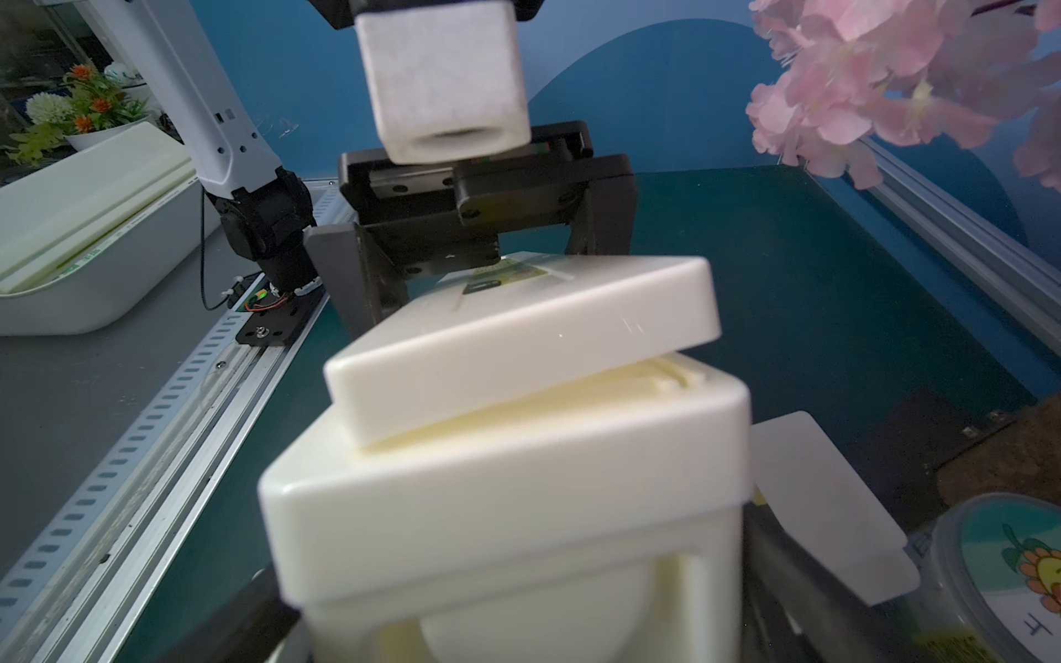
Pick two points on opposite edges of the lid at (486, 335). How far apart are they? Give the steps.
Actual size ~ 6.2 cm
Edges: (327, 384), (709, 268)
Size in the image = sqrt((709 - 327)**2 + (384 - 268)**2) = 399 px
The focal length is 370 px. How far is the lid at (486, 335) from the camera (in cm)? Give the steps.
Distance = focal length * actual size / size in the image = 370 * 6.2 / 399 = 5.7 cm
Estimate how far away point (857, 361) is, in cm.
37.4
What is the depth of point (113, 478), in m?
0.351
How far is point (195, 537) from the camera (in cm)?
30.8
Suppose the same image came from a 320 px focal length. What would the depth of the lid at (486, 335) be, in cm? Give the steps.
Distance = focal length * actual size / size in the image = 320 * 6.2 / 399 = 5.0 cm
